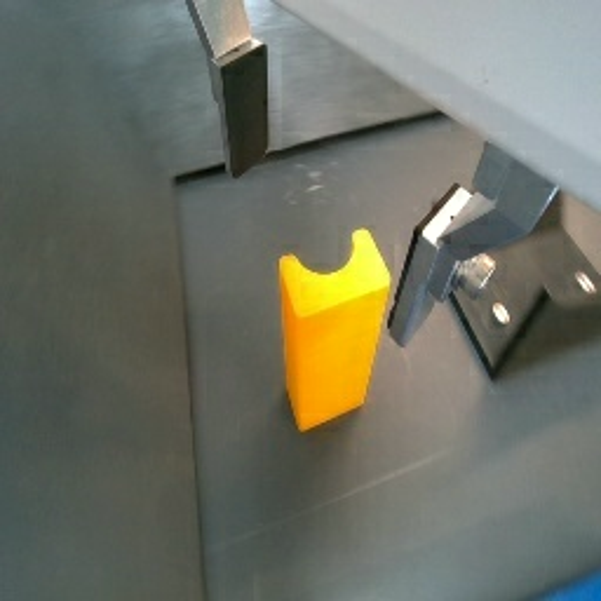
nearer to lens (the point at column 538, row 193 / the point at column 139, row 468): the point at column 538, row 193
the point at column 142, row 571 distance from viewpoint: 17.7 cm
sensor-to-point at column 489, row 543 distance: 21.2 cm
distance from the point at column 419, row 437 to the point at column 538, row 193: 18.4 cm
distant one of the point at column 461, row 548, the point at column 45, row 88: the point at column 45, row 88
